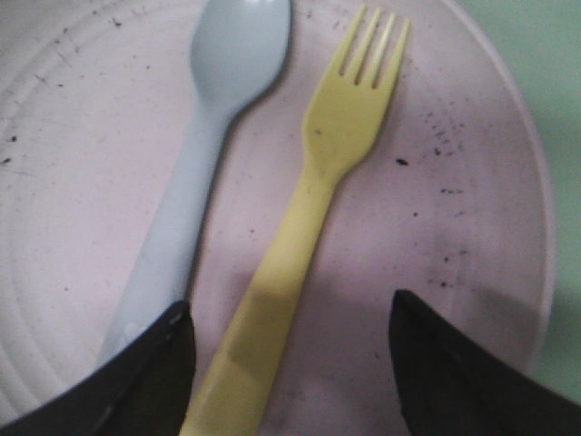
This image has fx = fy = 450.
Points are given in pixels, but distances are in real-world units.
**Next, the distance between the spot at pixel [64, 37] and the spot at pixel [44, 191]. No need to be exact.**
~5 centimeters

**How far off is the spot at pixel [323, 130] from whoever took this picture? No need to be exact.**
~15 centimeters

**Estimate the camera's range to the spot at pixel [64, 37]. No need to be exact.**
~16 centimeters

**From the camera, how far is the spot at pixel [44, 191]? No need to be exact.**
~15 centimeters

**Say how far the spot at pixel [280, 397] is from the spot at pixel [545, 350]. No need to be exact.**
~9 centimeters

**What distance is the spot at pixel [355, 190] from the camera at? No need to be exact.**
~15 centimeters

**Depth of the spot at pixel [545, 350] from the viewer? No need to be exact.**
~15 centimeters

